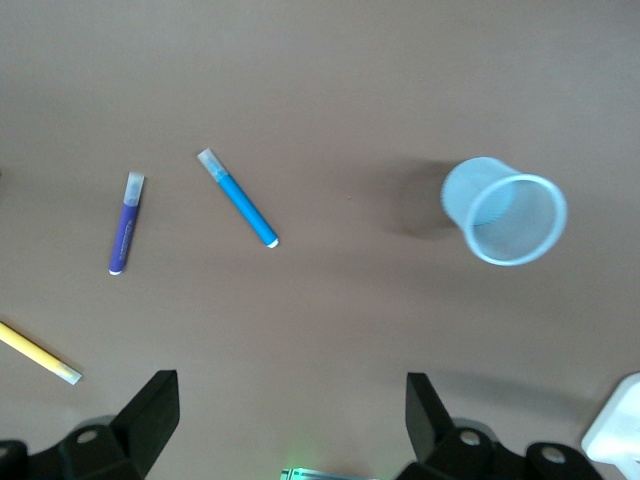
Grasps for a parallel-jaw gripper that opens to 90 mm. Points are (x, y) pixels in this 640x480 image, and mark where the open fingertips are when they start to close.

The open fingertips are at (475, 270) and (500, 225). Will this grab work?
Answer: Yes

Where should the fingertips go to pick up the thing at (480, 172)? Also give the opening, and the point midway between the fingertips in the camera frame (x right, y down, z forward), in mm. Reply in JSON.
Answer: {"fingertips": [[434, 207], [487, 211]], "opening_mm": 54, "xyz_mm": [136, -31, 380]}

